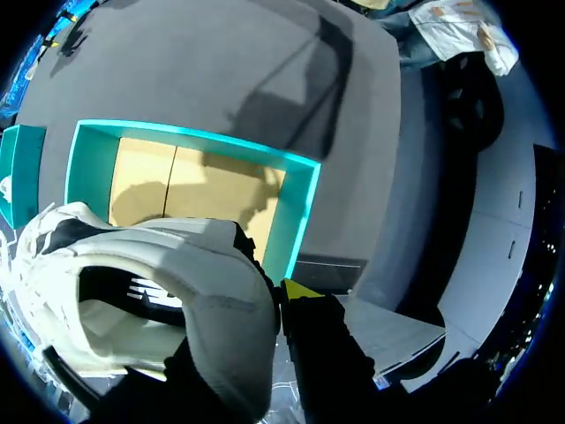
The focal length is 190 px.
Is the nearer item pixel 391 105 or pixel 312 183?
pixel 312 183

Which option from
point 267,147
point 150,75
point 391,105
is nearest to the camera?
point 267,147

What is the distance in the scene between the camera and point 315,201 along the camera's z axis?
37.2 cm

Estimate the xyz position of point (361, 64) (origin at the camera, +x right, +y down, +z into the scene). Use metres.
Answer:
(0.222, -0.381, 0.337)

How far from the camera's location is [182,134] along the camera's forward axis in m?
0.185

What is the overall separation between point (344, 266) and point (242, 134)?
37.0 cm

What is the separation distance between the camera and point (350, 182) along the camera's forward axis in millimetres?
383

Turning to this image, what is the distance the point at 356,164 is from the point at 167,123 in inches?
15.84

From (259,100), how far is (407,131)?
42.3cm

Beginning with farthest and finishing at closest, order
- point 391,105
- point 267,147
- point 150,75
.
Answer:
point 391,105 > point 150,75 > point 267,147

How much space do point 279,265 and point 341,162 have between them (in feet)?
0.818

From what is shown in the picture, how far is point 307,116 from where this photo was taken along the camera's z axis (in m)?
0.339

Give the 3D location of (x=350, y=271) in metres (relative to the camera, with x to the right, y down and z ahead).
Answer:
(0.187, 0.151, 0.426)

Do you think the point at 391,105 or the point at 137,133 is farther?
the point at 391,105

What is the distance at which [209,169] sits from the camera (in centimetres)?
31.5

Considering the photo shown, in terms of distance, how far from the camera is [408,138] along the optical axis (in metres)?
0.410

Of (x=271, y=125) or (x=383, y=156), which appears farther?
(x=383, y=156)

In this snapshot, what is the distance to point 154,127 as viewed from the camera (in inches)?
6.66

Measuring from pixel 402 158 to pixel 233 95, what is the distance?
44.3cm

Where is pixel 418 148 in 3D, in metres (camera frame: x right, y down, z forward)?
(0.433, -0.191, 0.427)

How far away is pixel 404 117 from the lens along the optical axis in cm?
39.9

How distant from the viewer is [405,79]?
386 millimetres

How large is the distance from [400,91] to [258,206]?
1.726 ft
